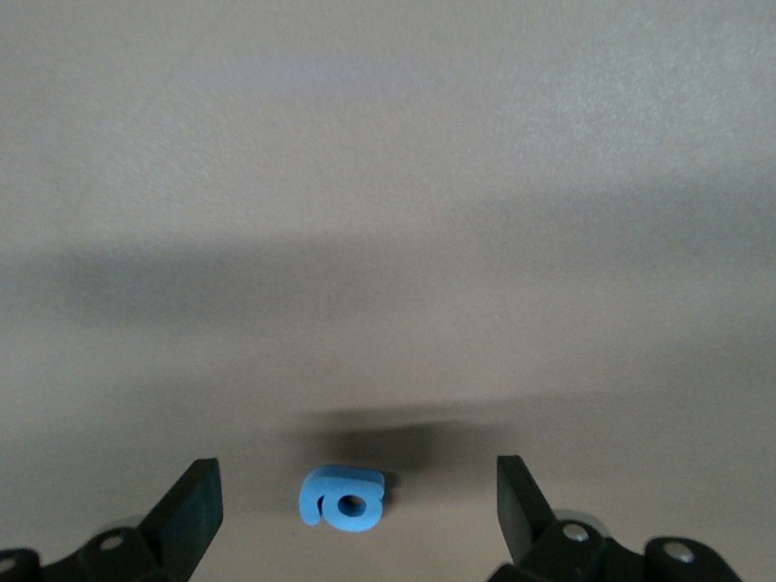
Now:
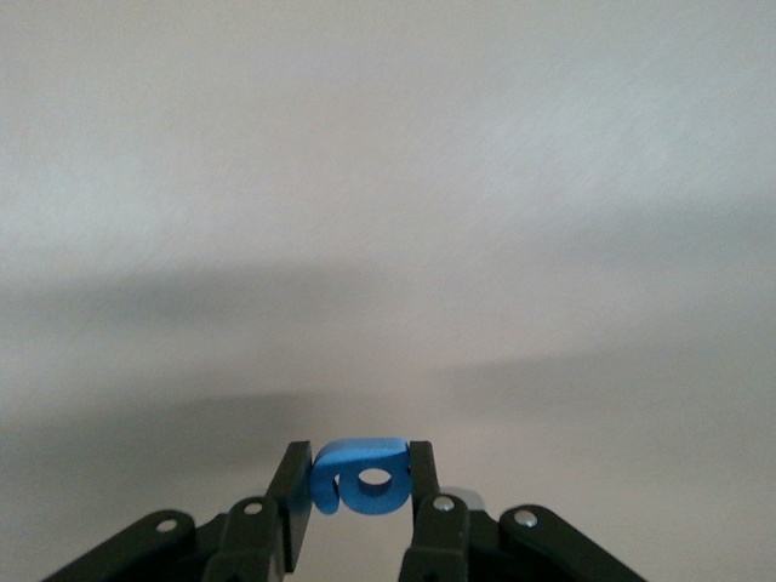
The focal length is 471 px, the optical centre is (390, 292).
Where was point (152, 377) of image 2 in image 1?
[259, 176]
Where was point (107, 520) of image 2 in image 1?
[187, 400]
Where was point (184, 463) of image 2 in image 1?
[303, 316]
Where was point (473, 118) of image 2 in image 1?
out of view
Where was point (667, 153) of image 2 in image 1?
out of view
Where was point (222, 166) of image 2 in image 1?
out of view
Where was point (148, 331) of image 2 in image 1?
[257, 99]
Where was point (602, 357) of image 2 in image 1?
out of view
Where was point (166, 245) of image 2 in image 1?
out of view
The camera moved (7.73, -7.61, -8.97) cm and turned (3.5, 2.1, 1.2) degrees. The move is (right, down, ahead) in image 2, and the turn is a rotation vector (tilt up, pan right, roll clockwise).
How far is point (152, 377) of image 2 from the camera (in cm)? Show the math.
Same point in image 1: (259, 176)
Lens distortion: small
Without the rotation = (259, 176) rotated by (-3.5, -2.1, -1.2) degrees = (240, 208)
Shift in y = 208 - 377 = -169 px
Pixels from centre = 208 - 292 = -84 px
Depth = (focal length · move down - pixels from centre · move ahead) / shift = (471 · (-7.61) - (-84) · (-8.97)) / (-169) = (-3584.31 - 753.48) / (-169) = -4337.79 / (-169) = 25.7 cm
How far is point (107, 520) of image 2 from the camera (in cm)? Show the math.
Same point in image 1: (187, 400)
Lens distortion: small
Without the rotation = (187, 400) rotated by (-3.5, -2.1, -1.2) degrees = (165, 437)
Shift in y = 437 - 520 = -83 px
Pixels from centre = 437 - 292 = 145 px
Depth = (focal length · move down - pixels from centre · move ahead) / shift = (471 · (-7.61) - 145 · (-8.97)) / (-83) = (-3584.31 - (-1300.65)) / (-83) = -2283.66 / (-83) = 27.5 cm
